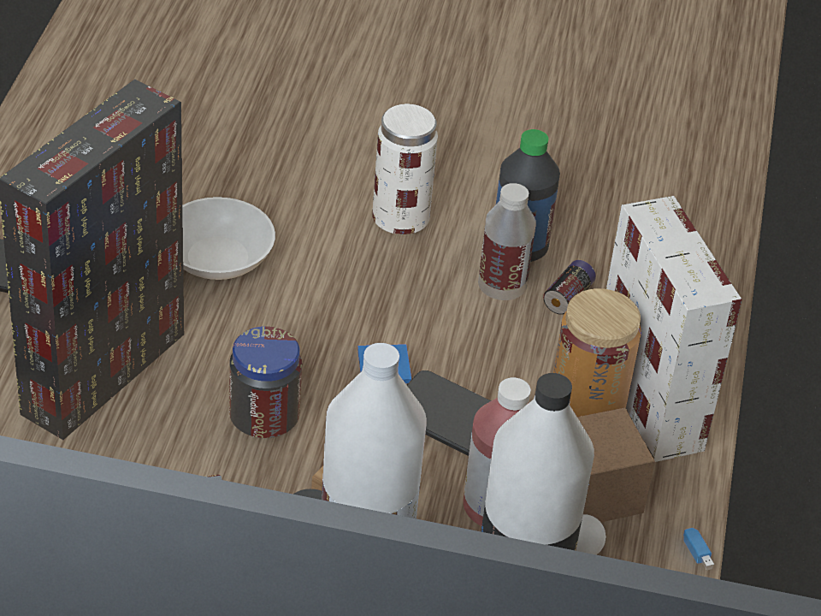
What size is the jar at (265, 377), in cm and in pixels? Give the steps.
Actual size ≈ 11.4 cm
Edges: (265, 326), (265, 437)
Size in the image = 437 − 326 = 111 px
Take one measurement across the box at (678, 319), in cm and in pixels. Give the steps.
Actual size ≈ 26.6 cm
Edges: (658, 199), (700, 451)
Size in the image = √((700 − 658)² + (451 − 199)²) = 255 px
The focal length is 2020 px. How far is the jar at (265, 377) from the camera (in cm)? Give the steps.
Depth = focal length × actual size ÷ size in the image = 2020 × 11.4 ÷ 111 = 207.5 cm
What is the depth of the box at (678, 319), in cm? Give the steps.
Depth = focal length × actual size ÷ size in the image = 2020 × 26.6 ÷ 255 = 210.7 cm
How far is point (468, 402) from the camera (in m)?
2.104
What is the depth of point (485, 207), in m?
2.347
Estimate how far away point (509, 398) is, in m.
1.894
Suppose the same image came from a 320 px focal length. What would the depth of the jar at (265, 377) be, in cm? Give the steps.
Depth = focal length × actual size ÷ size in the image = 320 × 11.4 ÷ 111 = 32.9 cm
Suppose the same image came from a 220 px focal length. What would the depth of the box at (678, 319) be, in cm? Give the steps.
Depth = focal length × actual size ÷ size in the image = 220 × 26.6 ÷ 255 = 22.9 cm
